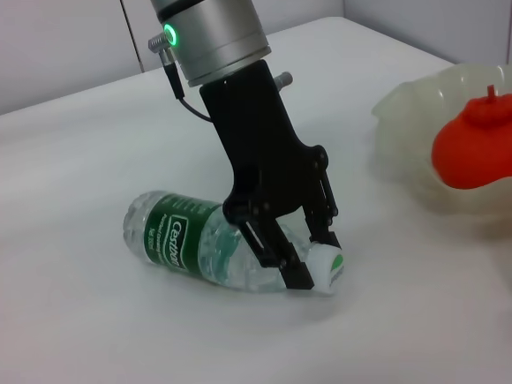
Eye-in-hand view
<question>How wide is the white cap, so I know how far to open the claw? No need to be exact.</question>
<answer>~24 mm</answer>
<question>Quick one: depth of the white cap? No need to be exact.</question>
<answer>~365 mm</answer>
